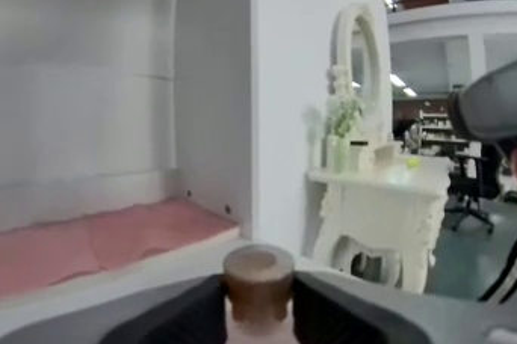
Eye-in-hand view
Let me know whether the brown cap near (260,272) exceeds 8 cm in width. Nope.
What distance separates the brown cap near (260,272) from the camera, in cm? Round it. About 10 cm.
